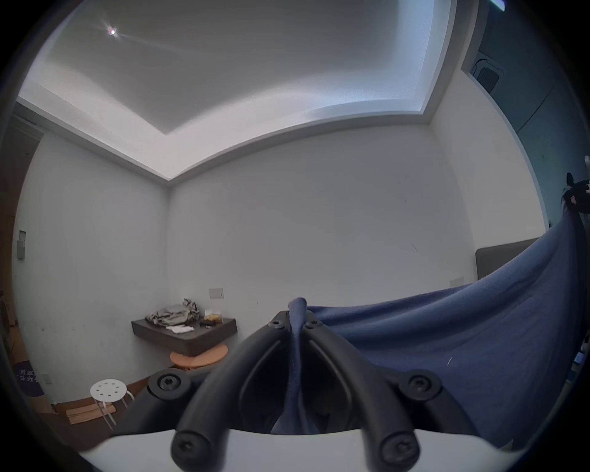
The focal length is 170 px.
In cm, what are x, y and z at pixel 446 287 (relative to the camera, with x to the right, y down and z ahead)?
(126.4, 42.9, 106.5)

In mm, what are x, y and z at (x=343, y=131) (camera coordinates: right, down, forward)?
(470, -1029, 1471)

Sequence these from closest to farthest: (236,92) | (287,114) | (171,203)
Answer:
1. (236,92)
2. (287,114)
3. (171,203)

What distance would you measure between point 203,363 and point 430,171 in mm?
2342

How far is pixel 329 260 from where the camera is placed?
1339 mm

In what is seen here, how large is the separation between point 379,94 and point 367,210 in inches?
51.58

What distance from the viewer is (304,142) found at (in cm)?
154.6

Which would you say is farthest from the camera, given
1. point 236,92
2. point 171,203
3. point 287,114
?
point 171,203

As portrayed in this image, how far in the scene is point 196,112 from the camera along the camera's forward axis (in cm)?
128.5

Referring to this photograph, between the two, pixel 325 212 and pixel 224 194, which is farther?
pixel 224 194

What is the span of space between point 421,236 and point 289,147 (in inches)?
56.97

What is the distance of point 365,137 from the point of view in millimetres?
1410

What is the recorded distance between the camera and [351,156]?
55.82 inches

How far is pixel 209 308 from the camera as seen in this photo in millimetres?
1525

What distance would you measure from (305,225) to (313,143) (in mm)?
809

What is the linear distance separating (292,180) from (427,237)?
50.13 inches

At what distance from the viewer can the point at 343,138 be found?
1461mm

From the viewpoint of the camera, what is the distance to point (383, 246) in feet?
4.122

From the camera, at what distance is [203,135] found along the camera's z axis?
1590 mm

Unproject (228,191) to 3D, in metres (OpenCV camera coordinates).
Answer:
(-0.681, -0.459, 1.657)

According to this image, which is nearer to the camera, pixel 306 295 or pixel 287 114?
pixel 306 295

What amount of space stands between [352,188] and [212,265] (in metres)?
1.476
